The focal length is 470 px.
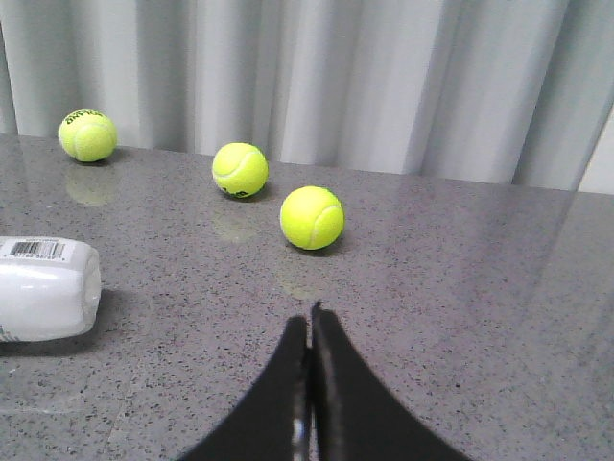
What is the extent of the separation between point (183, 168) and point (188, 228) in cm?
16.4

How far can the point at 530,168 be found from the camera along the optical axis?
0.744 meters

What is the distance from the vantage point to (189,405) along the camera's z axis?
1.022ft

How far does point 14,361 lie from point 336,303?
0.815 ft

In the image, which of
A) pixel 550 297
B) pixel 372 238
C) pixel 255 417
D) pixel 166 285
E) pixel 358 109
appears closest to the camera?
pixel 255 417

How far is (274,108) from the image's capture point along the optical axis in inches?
27.43

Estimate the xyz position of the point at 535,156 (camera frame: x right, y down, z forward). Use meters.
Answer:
(0.357, -0.097, 0.733)

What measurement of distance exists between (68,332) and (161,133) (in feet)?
1.395

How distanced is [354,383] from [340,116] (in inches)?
25.54

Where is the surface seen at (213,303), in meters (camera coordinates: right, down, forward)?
(-0.077, 0.072, 0.403)

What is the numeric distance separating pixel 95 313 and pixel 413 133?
1.662ft

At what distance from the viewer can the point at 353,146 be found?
2.378 feet

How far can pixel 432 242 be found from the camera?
54.5 cm

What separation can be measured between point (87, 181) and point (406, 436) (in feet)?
1.925

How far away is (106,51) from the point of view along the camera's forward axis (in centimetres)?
63.9

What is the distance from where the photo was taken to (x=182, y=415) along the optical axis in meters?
0.304

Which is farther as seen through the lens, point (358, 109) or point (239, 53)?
point (358, 109)

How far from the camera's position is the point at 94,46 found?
2.102 feet

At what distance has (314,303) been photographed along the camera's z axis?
0.418 metres

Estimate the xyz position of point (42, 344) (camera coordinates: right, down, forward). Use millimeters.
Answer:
(-188, 90, 344)

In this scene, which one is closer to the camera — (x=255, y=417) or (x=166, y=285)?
(x=255, y=417)

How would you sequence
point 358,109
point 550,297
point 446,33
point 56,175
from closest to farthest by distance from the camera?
point 550,297 < point 56,175 < point 446,33 < point 358,109

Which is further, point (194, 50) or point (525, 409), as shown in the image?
point (194, 50)
